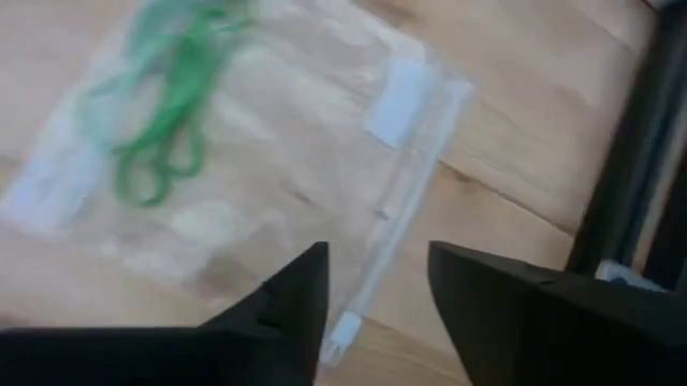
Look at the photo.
Query: To point the jaws dead-on at the plastic bag at (333, 108), how much should they move horizontally and vertically in the tool frame (m)?
Result: left: 0.017 m / up: 0.036 m
Query: Determine if the end effector, advanced 0.056 m along its pointing direction, would still be short of the plastic bag at (333, 108). True or false?
Result: true
